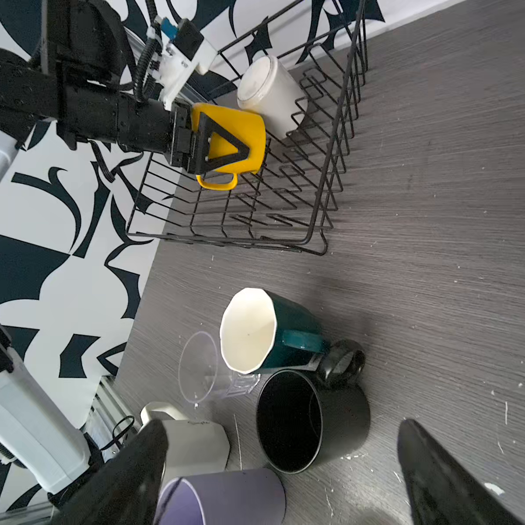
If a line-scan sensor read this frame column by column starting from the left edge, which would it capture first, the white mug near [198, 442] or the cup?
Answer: the white mug
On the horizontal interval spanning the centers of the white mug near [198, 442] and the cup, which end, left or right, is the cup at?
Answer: right
